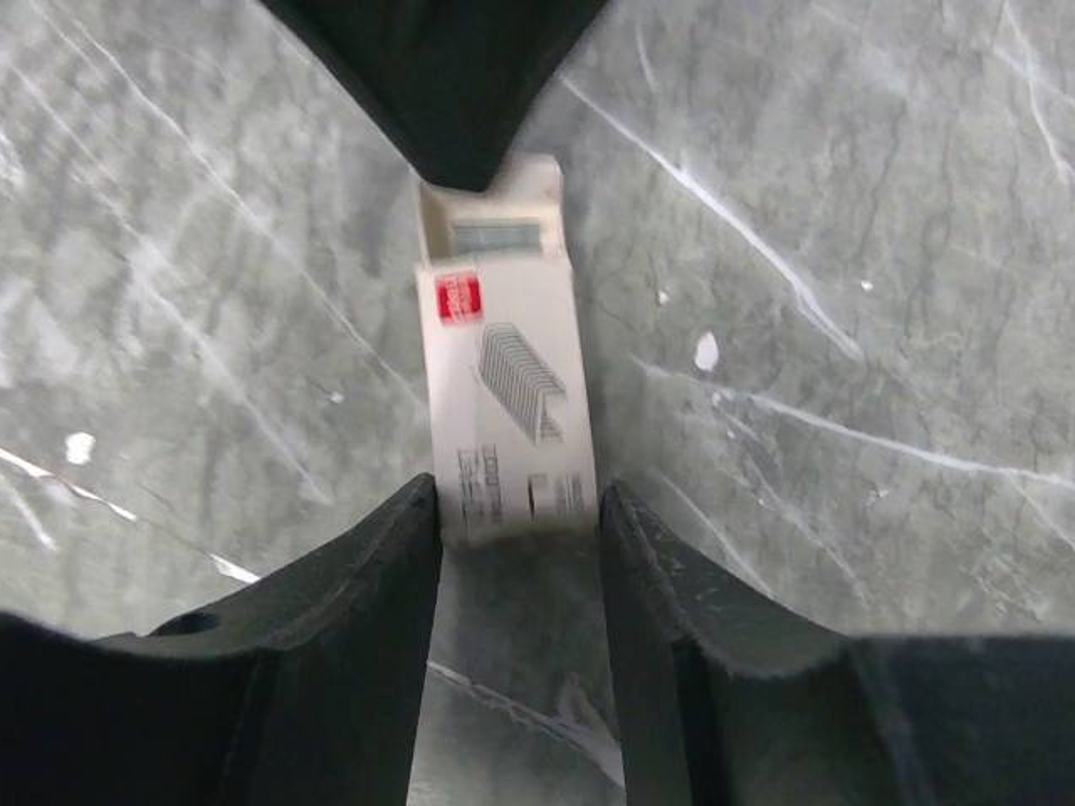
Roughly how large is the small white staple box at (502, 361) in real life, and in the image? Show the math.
Real size ≈ 6.7 cm
Edges: (483, 195), (522, 534)
Size in the image = √((522 - 483)² + (534 - 195)²) = 341 px
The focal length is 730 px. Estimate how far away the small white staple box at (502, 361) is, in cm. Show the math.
Depth = focal length · real size / size in the image = 730 · 6.7 / 341 = 14.3 cm
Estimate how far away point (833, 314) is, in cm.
15.8
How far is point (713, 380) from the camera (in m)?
0.157
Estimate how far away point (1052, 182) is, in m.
0.159
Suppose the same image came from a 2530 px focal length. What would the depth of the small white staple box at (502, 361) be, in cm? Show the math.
Depth = focal length · real size / size in the image = 2530 · 6.7 / 341 = 49.7 cm
